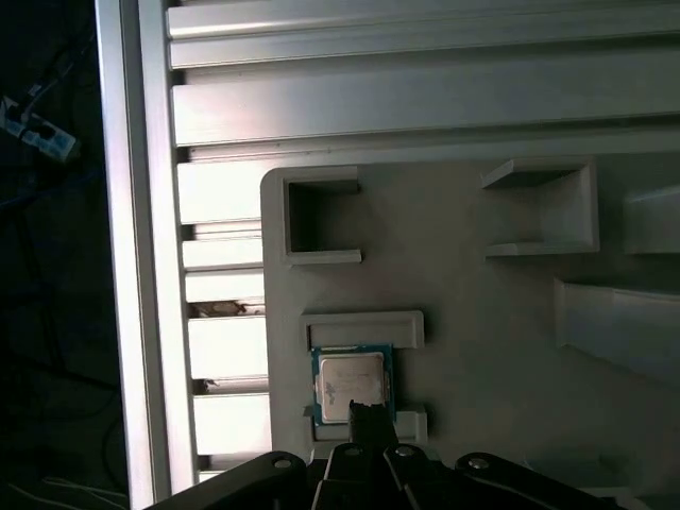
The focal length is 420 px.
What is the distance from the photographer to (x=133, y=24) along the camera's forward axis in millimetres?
213

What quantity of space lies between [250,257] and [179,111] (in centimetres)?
8.3

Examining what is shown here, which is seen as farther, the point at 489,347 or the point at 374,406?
the point at 489,347

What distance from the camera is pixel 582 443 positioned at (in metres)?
0.204

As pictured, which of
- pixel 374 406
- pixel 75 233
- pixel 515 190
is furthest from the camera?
pixel 75 233

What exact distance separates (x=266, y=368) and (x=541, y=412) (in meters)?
0.138

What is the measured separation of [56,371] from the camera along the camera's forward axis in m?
0.999

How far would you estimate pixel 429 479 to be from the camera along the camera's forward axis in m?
0.094

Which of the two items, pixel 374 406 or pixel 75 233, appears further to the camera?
pixel 75 233

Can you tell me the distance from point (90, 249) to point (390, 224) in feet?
3.521

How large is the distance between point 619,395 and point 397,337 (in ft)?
0.376

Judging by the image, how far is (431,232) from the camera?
203mm

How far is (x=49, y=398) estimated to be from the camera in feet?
3.521

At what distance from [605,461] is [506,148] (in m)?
0.162

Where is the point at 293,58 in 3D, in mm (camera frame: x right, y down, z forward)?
(-23, -102, 211)

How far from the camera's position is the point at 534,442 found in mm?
205

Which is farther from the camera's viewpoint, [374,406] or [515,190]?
[515,190]

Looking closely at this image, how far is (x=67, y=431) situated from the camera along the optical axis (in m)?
1.076

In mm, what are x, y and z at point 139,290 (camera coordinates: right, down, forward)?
(-103, 15, 215)

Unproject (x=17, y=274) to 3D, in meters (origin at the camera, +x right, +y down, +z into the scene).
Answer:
(-0.820, 0.035, 1.056)

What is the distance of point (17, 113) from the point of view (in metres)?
1.032

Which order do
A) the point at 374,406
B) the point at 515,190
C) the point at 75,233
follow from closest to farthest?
the point at 374,406, the point at 515,190, the point at 75,233

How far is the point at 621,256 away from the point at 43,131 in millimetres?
1251
